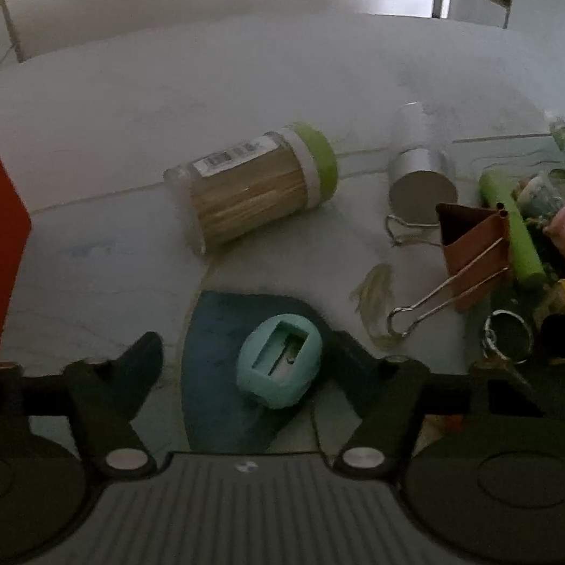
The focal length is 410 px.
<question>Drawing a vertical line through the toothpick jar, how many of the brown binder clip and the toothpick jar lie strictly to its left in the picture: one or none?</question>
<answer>none</answer>
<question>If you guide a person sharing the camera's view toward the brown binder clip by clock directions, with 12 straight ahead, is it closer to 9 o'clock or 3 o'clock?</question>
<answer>3 o'clock</answer>
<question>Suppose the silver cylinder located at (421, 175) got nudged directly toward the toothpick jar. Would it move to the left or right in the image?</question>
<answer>left</answer>
